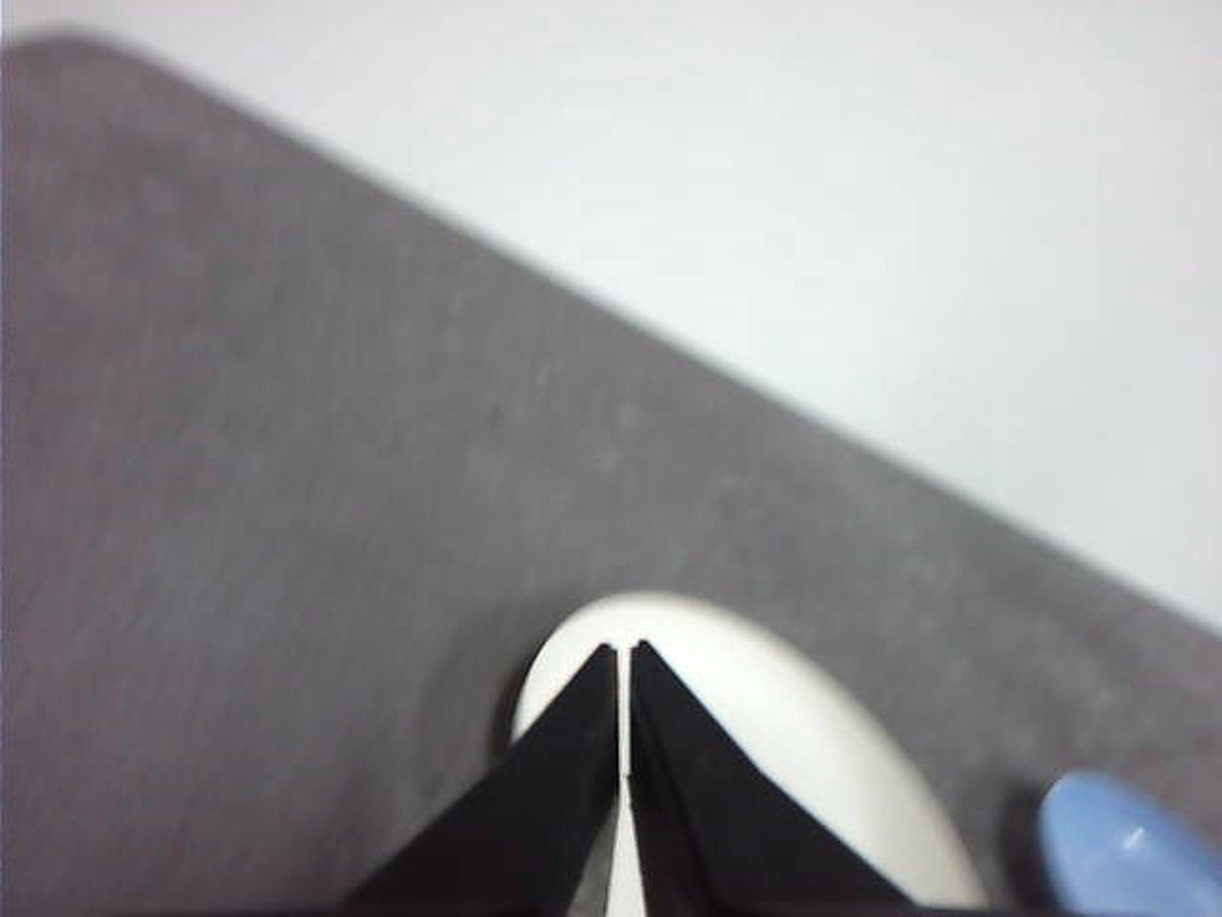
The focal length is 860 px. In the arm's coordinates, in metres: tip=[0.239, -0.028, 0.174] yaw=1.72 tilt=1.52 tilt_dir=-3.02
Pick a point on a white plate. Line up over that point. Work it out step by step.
White plate: at (802, 746)
Spot straight below the gripper: below the picture
Error right in the picture ~ 0.164 m
Error up in the picture ~ 0.200 m
Picture right, in the arm's axes = (cos(yaw), sin(yaw)) = (cos(1.72), sin(1.72)) = (-0.149, 0.989)
Picture up, in the arm's axes = (-sin(yaw), cos(yaw)) = (-0.989, -0.149)
Move = error right * picture right + error up * picture up = 0.164 * (-0.149, 0.989) + 0.200 * (-0.989, -0.149) = (-0.222, 0.132) m
New position = tip + move = (0.239, -0.028) + (-0.222, 0.132) = (0.017, 0.104) m
Distance to move = sqrt((-0.222)**2 + 0.132**2) = 0.258 m
Lined up to begin with (within 0.02 m)? 0.258 >= 0.02, so no
